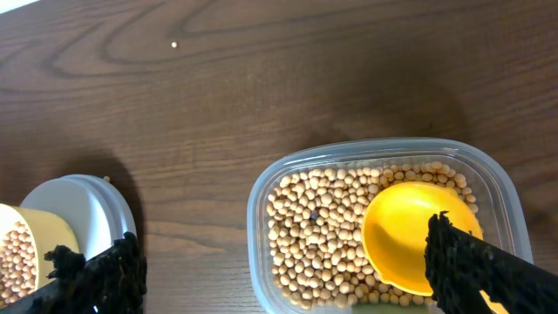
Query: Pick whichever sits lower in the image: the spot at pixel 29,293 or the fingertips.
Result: The spot at pixel 29,293
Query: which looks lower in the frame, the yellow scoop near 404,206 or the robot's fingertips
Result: The robot's fingertips
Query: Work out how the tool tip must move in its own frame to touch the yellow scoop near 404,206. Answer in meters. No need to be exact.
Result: Right 0.08 m, then down 0.03 m, then forward 0.08 m
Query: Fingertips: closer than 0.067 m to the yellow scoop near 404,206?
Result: No
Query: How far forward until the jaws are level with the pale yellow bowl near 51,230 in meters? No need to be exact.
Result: 0.12 m
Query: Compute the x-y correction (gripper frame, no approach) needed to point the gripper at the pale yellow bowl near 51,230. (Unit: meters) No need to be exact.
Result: Left 0.20 m, then down 0.09 m
